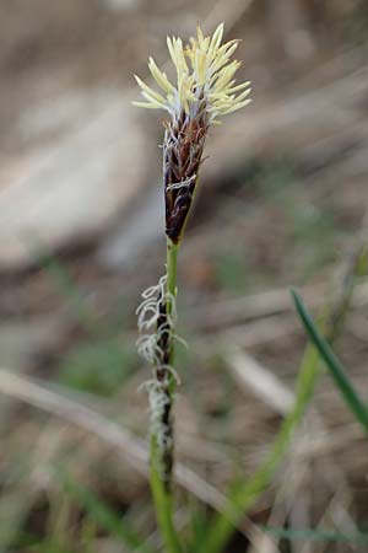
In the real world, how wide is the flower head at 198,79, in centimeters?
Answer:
About 1 centimeter.
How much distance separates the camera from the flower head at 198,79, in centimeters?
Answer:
About 11 centimeters.
